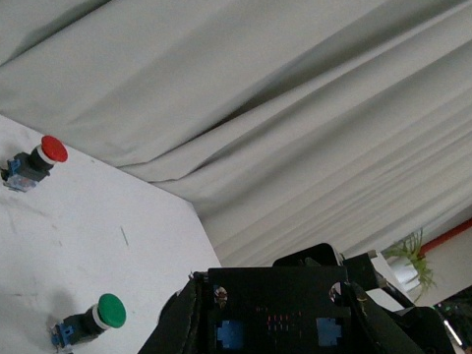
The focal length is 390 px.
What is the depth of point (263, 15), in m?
0.57
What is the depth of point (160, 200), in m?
0.91
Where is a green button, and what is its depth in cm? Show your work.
Pixel: (111, 310)
Edges: (112, 294), (112, 325)
Apparent span = 325 - 294 = 31 px
Actual span: about 3.3 cm
Distance from the camera = focal length * actual span / apparent span = 390 * 3.3 / 31 = 41.5 cm
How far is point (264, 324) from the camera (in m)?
0.09
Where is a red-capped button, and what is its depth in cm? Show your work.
Pixel: (52, 147)
Edges: (42, 137), (65, 160)
Apparent span = sqrt((65 - 42)^2 + (160 - 137)^2) = 33 px
Actual span: about 3.7 cm
Distance from the camera = focal length * actual span / apparent span = 390 * 3.7 / 33 = 43.7 cm
